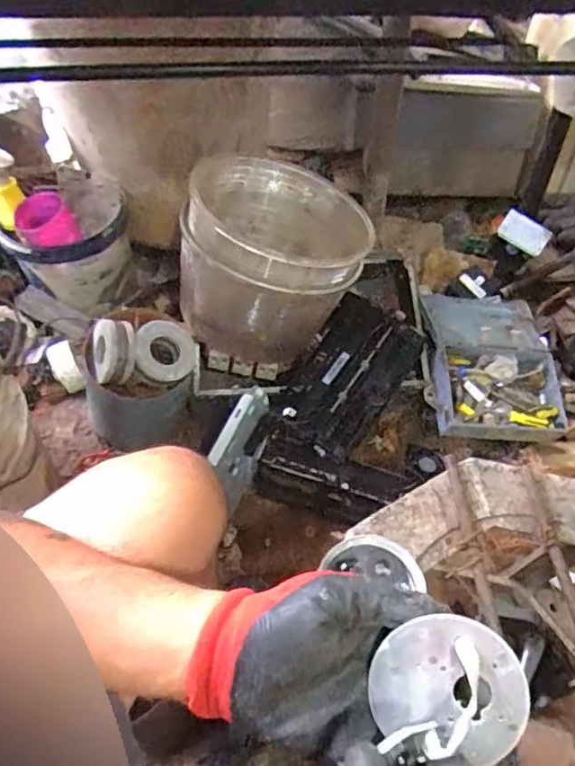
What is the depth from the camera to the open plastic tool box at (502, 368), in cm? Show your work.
Edge pixels: (493, 299), (493, 440)
Real size across the line of sight ~ 25.4 cm
Apparent size = 440 - 299 = 141 px
Focal length ~ 590 px
Depth = focal length * real size / apparent size = 590 * 25.4 / 141 = 106.3 cm
